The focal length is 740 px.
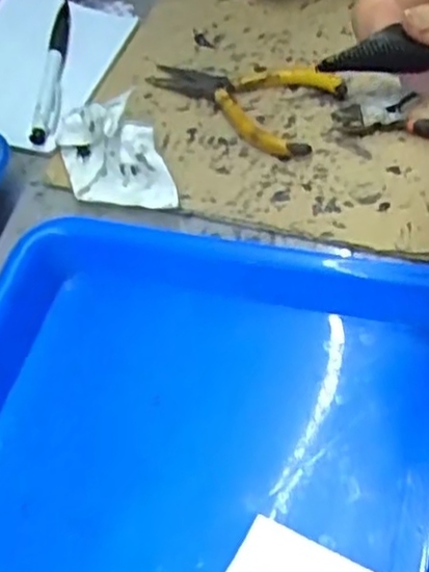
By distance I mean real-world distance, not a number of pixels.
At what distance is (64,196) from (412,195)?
205mm

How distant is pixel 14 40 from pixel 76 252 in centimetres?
20.8

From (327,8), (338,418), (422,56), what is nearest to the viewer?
(422,56)

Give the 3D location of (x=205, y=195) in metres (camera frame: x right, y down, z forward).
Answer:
(-0.005, -0.052, 0.433)

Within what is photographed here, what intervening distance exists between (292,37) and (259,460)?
0.297 m

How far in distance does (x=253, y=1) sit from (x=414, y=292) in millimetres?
269

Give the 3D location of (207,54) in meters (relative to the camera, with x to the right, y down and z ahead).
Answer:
(-0.004, -0.153, 0.499)

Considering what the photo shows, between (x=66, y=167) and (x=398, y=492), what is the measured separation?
0.909 ft

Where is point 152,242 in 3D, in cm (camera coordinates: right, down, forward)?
(-3.1, -2.2, 39.0)

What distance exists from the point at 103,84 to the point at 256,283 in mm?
208

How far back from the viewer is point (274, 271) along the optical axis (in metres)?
0.372

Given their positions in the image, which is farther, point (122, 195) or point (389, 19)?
point (122, 195)

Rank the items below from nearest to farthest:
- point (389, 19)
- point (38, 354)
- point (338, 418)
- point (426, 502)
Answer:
point (389, 19) → point (426, 502) → point (338, 418) → point (38, 354)

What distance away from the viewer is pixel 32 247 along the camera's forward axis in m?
0.407

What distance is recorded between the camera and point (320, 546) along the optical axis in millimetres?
311

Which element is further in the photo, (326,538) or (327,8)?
(327,8)

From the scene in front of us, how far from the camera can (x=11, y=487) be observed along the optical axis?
0.350m

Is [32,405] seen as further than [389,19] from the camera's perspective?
Yes

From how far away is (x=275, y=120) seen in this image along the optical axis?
0.456 metres

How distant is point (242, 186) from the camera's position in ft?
1.418

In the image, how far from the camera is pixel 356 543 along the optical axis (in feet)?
1.013

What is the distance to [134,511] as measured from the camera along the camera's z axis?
34.1 cm

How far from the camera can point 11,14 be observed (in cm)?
54.0
